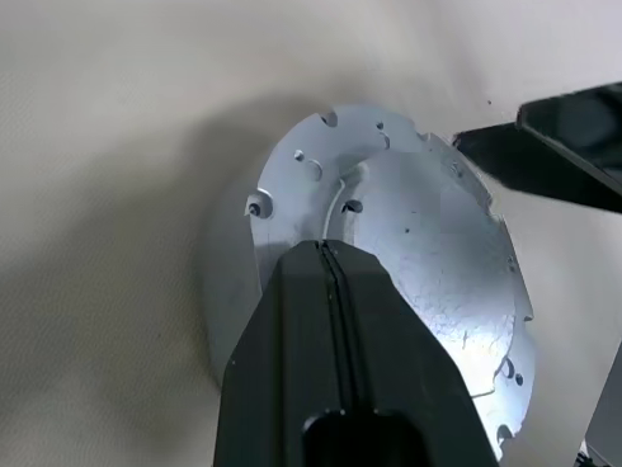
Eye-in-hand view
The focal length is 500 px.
- What depth would a depth sensor at the camera report for the silver-grey round lid at column 430, row 258?
- ~11.9 centimetres
- Report the depth value at the spot at column 366, row 170.
- ~11.8 centimetres
- How far is the spot at column 13, row 427 from where the picture was taken?
- ~8.8 centimetres
- Give the depth of the spot at column 208, row 295 relative to the camera.
- ~11.7 centimetres
- As seen in the photo, which lies farther from the camera: the spot at column 292, row 111 or the spot at column 179, row 196?
- the spot at column 292, row 111
- I need to know if the spot at column 582, row 157 is closer than 5 centimetres to the camera. (yes/no)
- no
